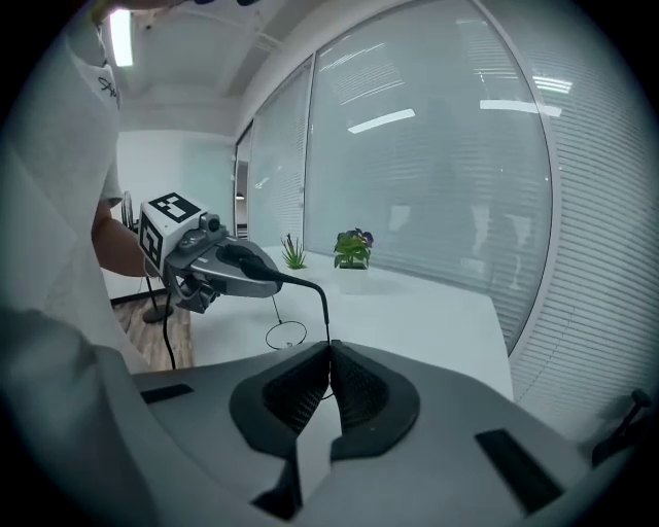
How far away from the viewer does the point at (391,215) sit?
Answer: Around 55.5 centimetres.
How far off is the point at (238,187) from whoever took this picture?
Answer: Around 214.7 centimetres.
From the camera, how far is the point at (258,191)?
Answer: Around 135.9 centimetres.
